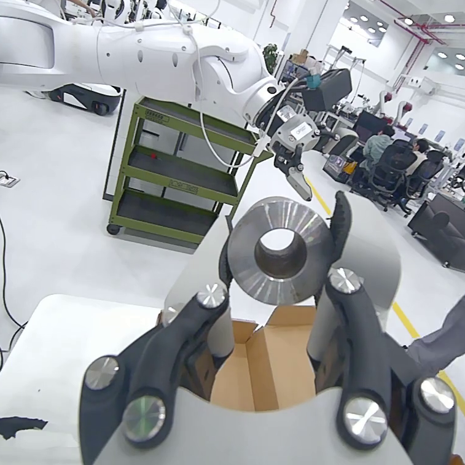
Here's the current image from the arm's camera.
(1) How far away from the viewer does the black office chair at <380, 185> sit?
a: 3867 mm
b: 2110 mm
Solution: a
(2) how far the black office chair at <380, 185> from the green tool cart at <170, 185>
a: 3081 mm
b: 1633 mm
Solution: a
